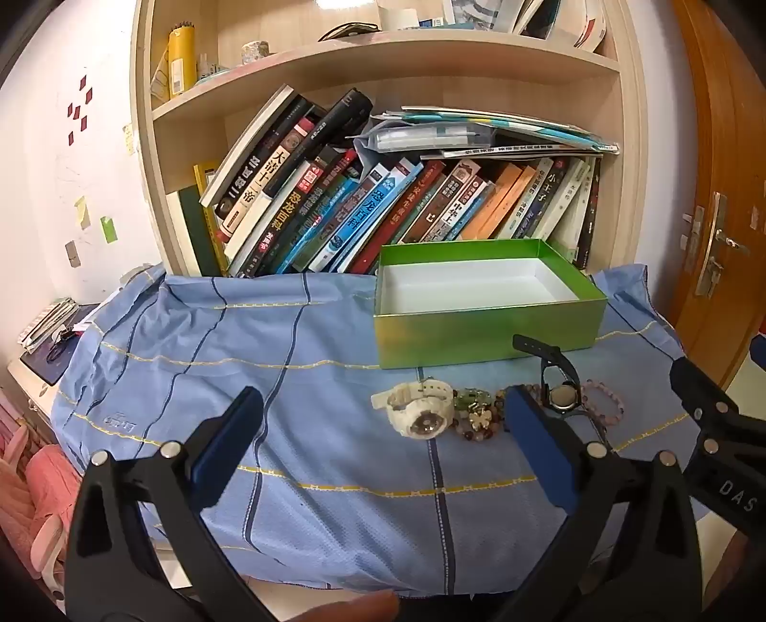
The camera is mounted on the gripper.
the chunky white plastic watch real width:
57 millimeters.
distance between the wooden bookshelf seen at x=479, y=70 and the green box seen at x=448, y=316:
483 millimeters.
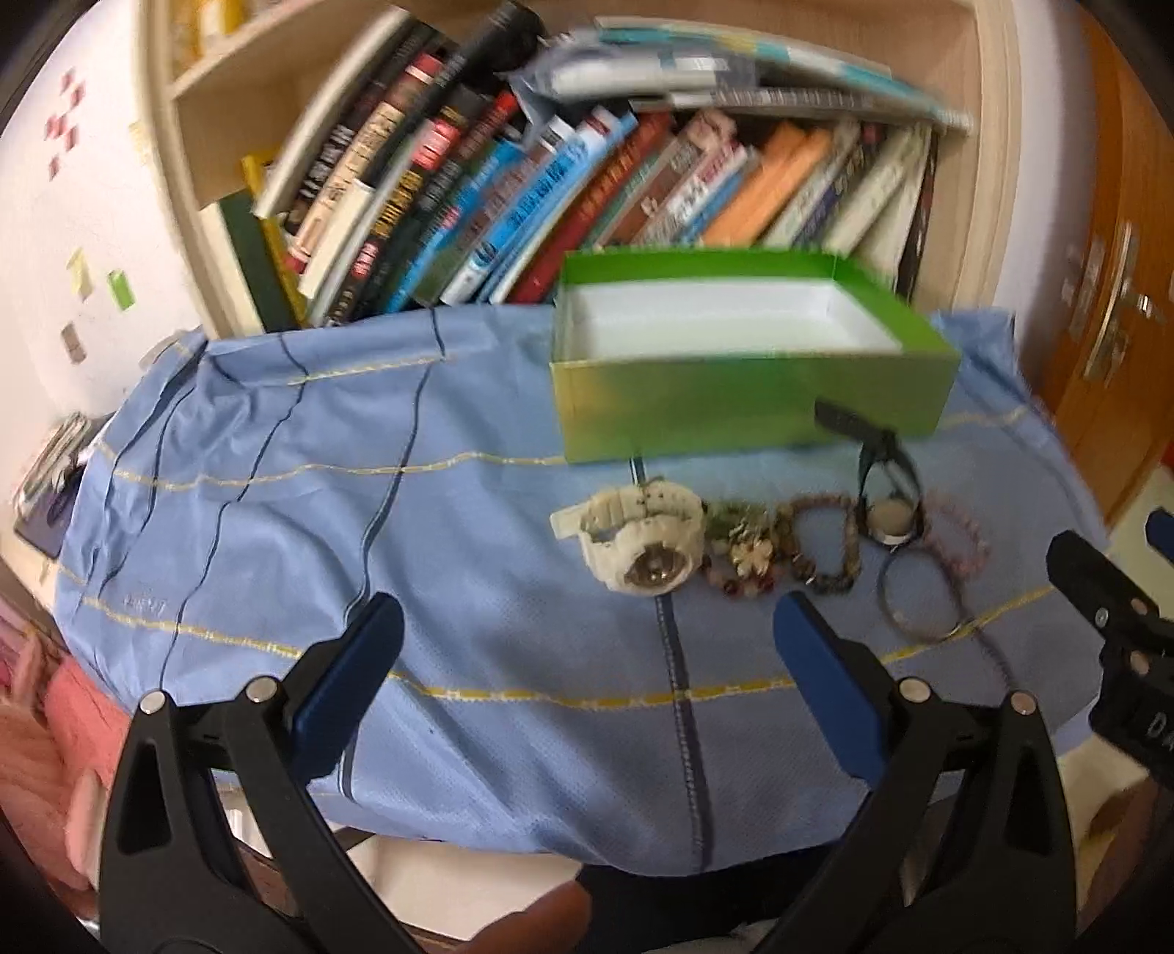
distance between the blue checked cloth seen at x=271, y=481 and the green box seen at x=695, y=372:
335 millimeters.
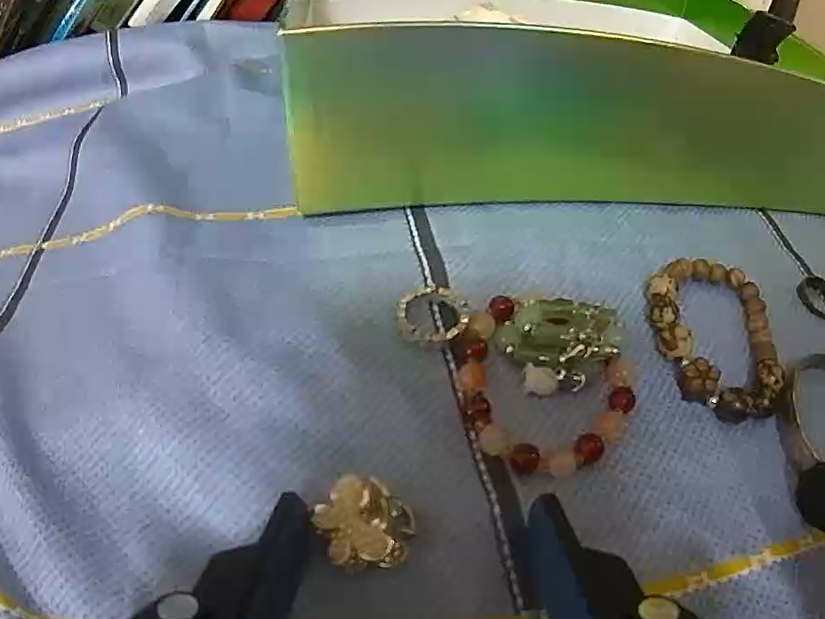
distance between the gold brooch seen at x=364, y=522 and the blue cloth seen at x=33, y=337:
137 millimeters.
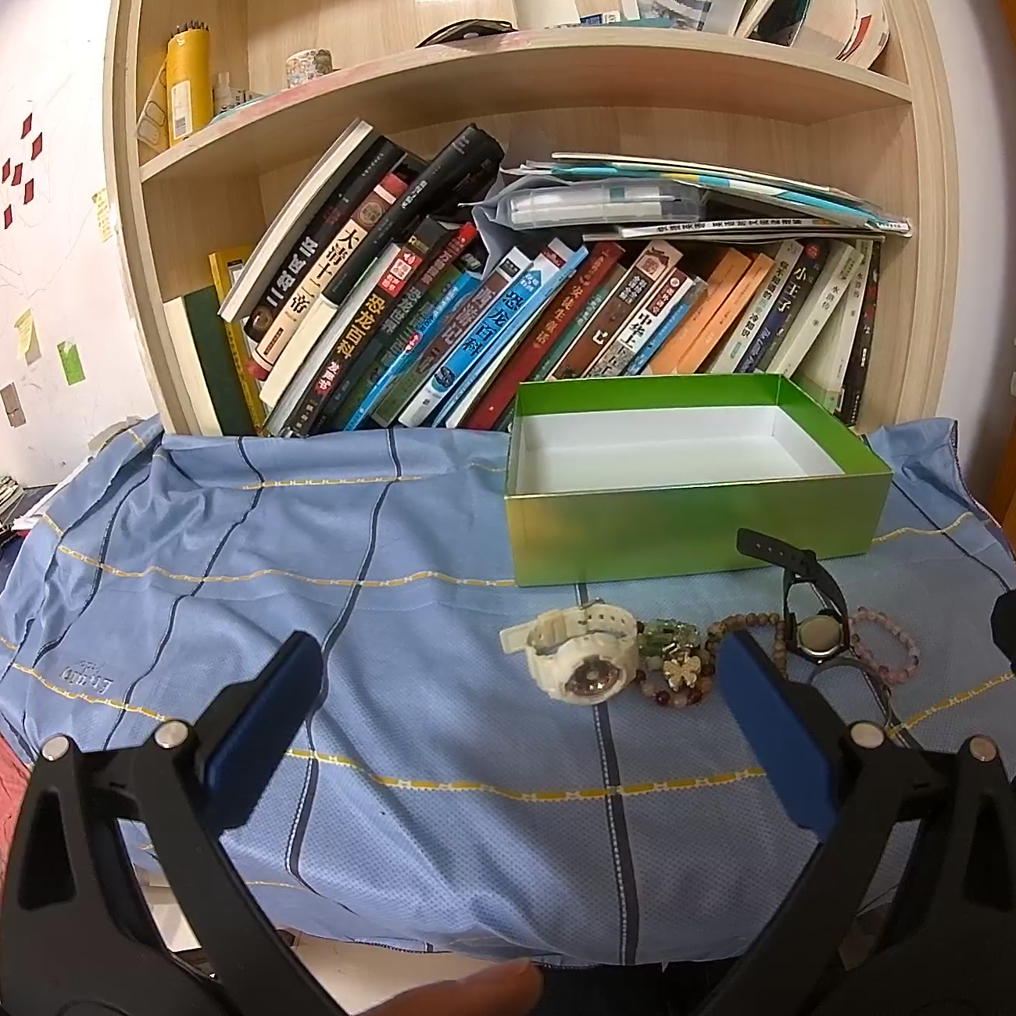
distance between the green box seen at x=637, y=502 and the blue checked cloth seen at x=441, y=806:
200 millimeters.
